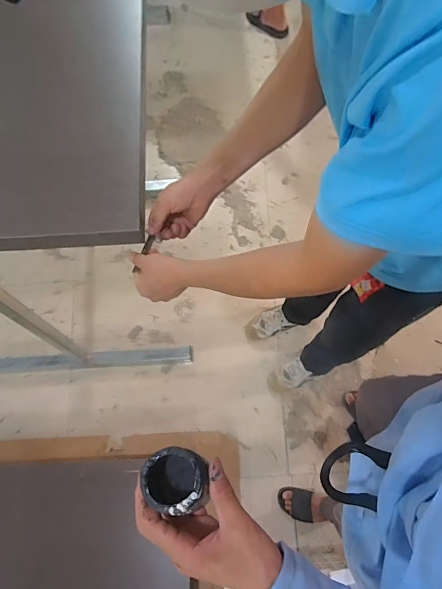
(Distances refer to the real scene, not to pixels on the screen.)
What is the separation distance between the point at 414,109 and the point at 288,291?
24.8 cm

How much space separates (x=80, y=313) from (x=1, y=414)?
495 mm

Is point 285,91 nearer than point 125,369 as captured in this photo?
Yes

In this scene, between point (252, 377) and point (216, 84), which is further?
point (216, 84)

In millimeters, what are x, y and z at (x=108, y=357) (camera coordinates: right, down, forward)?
(-429, 259, 1449)

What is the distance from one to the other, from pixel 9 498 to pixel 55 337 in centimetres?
63.3

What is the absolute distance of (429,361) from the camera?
4.511ft

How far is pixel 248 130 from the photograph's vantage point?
68.9cm

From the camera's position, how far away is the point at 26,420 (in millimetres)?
1394

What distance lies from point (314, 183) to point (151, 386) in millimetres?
1108

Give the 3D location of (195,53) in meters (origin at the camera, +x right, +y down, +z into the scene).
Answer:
(-0.107, -1.045, 2.086)

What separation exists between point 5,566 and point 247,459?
0.892 metres

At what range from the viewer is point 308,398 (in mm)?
1366

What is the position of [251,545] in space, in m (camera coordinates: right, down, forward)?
(0.026, 0.212, 0.278)

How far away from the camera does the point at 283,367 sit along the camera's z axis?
135.4 centimetres

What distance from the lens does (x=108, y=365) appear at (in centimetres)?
144.3

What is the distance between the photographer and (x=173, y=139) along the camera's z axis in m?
1.949

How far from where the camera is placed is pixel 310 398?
1.365 m

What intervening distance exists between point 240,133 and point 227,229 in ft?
3.302

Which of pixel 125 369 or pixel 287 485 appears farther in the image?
pixel 125 369

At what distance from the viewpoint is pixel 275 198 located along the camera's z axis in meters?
1.774

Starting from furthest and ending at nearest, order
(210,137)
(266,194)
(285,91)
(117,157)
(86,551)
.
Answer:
1. (210,137)
2. (266,194)
3. (86,551)
4. (117,157)
5. (285,91)

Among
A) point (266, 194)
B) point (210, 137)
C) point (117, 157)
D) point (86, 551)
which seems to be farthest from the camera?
point (210, 137)
